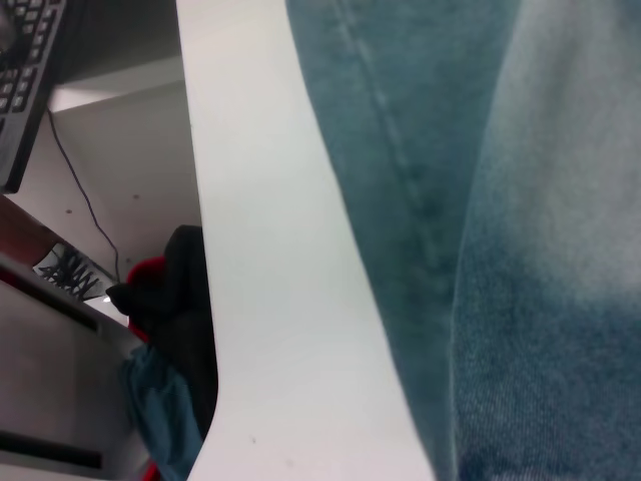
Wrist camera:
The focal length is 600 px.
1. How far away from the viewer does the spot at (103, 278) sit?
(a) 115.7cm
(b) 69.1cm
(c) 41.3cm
a
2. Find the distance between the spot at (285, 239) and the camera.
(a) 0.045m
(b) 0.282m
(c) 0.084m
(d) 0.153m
b
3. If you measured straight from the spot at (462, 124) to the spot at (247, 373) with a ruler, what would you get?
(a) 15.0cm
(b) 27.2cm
a
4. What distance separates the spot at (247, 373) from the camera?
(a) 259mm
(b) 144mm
a
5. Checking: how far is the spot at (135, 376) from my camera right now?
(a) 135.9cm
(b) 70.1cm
b
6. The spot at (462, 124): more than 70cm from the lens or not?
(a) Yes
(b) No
b
